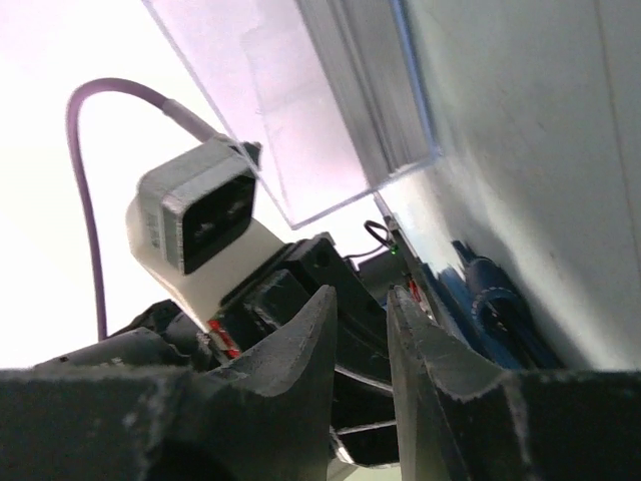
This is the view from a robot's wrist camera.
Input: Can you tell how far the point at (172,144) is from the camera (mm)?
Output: Estimated at 772 millimeters.
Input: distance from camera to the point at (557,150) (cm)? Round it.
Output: Depth: 8 centimeters.
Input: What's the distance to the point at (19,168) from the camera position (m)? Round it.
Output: Somewhere near 0.76 meters.
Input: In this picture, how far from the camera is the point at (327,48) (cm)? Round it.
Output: About 13 centimeters.
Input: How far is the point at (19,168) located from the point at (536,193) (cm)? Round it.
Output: That's roughly 87 centimeters.
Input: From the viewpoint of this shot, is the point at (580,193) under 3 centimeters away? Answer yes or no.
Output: No.
